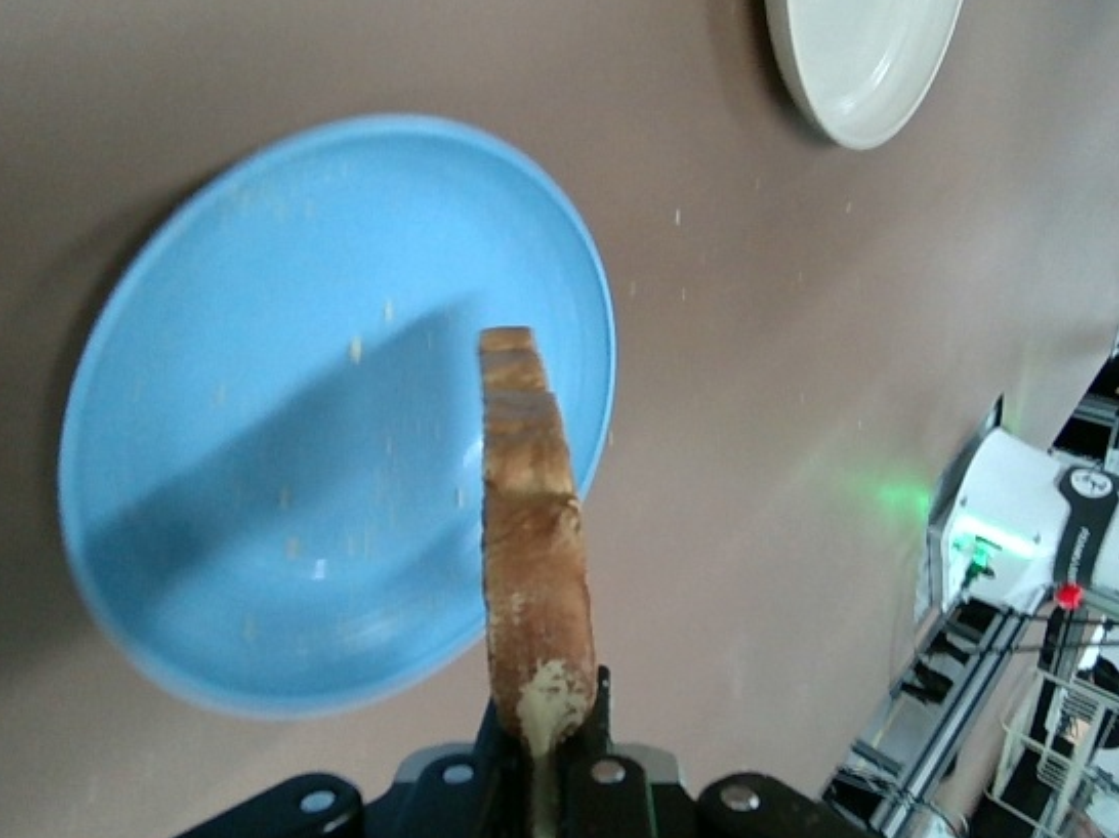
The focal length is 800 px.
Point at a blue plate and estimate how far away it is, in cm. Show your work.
Location: (269, 474)
Edge pixels: (146, 670), (520, 154)
Apparent size = sqrt((520 - 146)^2 + (670 - 154)^2) = 637 px
Actual size ≈ 20.1 cm
Depth = focal length * actual size / apparent size = 800 * 20.1 / 637 = 25.2 cm
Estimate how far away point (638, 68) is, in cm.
33.2
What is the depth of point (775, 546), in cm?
57.3
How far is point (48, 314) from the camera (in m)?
0.203
